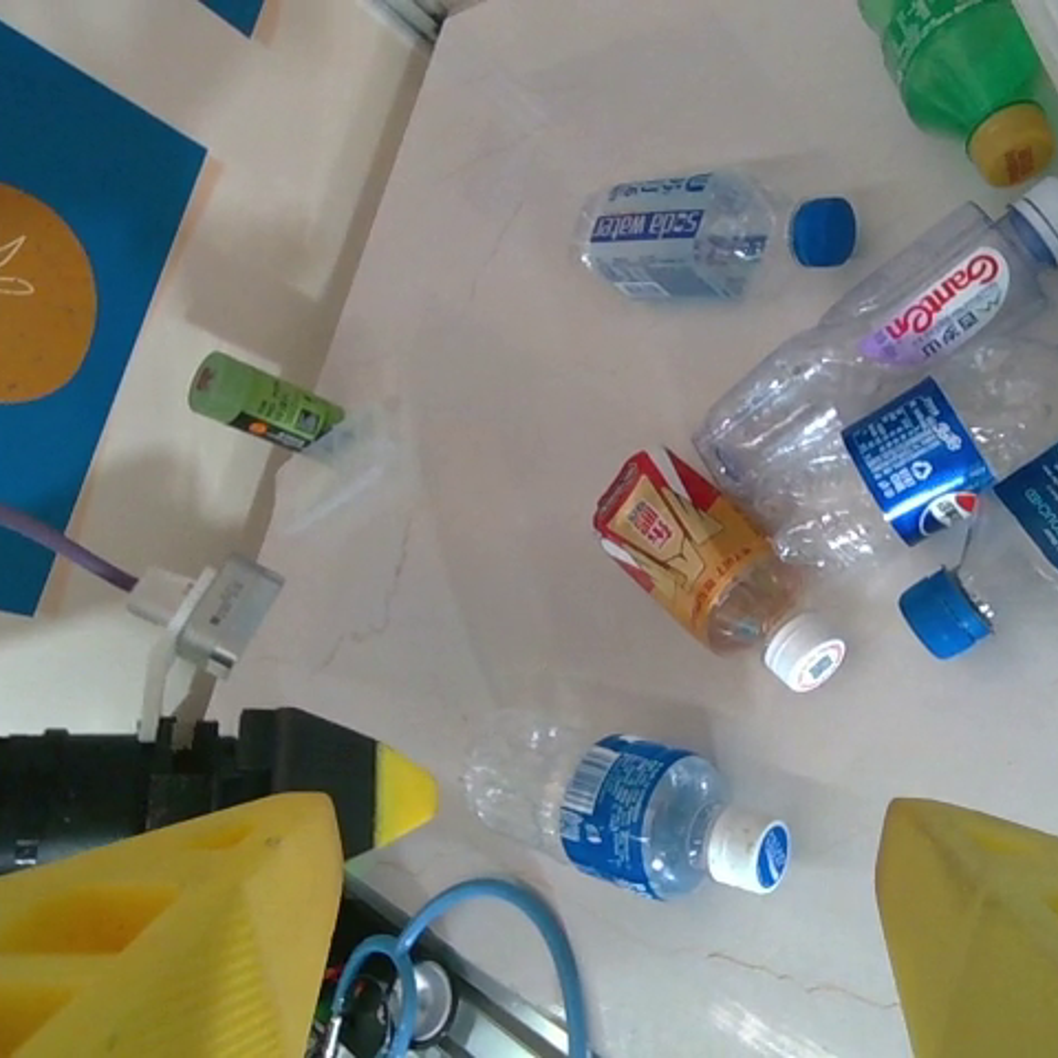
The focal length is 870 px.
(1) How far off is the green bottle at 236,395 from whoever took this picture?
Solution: 64.2 cm
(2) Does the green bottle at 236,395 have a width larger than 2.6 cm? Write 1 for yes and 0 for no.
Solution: 1
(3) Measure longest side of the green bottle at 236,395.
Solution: 10.4 cm
